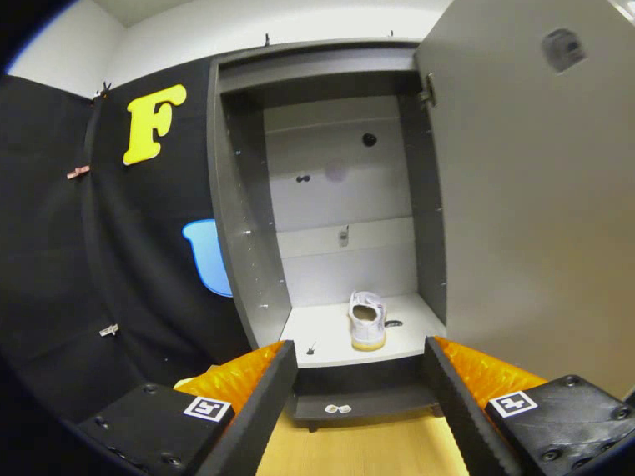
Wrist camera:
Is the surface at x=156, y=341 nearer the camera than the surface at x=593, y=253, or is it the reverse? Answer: The surface at x=593, y=253 sits closer.
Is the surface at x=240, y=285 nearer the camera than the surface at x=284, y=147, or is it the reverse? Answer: The surface at x=240, y=285 sits closer.
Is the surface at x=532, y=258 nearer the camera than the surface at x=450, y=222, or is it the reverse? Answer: The surface at x=532, y=258 sits closer.
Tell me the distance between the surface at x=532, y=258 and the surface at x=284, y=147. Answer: 60.5 cm
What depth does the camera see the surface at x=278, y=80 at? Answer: 37.1 cm or so.
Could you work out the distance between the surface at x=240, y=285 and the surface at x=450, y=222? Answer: It comes to 33.9 cm.
